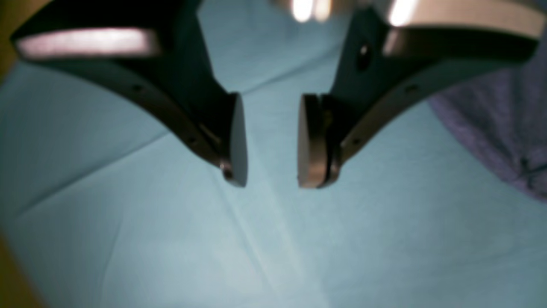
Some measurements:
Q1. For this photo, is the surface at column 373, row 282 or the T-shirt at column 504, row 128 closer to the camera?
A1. the T-shirt at column 504, row 128

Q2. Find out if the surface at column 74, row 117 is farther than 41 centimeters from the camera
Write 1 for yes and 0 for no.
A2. 0

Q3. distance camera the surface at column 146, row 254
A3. I'd say 30.0 centimeters.

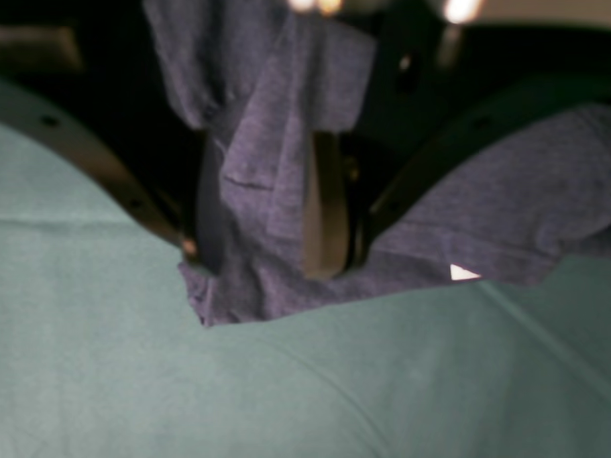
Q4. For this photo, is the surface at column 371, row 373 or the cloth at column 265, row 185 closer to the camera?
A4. the cloth at column 265, row 185

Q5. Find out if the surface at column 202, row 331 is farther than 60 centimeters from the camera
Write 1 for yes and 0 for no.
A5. 0

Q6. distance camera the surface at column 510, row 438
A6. I'd say 27.6 centimeters.

